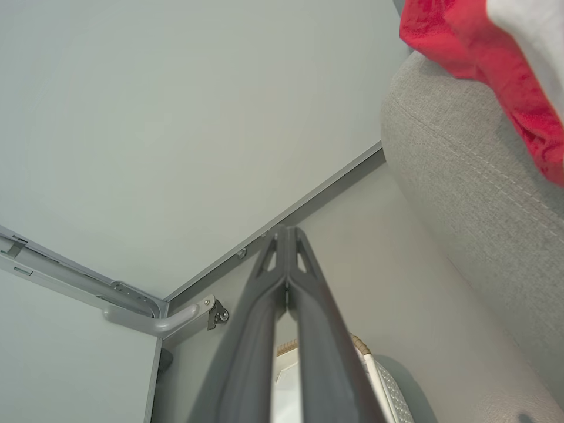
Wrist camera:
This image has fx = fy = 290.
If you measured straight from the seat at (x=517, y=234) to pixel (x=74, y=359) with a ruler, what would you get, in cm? 78.8 cm.
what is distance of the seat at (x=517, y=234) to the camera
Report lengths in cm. 18.4 cm.
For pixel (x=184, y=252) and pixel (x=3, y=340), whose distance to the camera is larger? Pixel (x=184, y=252).
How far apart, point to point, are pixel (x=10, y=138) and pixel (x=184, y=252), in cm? 45.4 cm.
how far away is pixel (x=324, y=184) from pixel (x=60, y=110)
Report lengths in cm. 58.4 cm.
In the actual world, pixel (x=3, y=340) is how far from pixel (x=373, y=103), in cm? 88.4 cm.
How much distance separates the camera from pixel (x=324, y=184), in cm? 73.8 cm.
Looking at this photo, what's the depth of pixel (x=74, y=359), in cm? 59.7 cm.
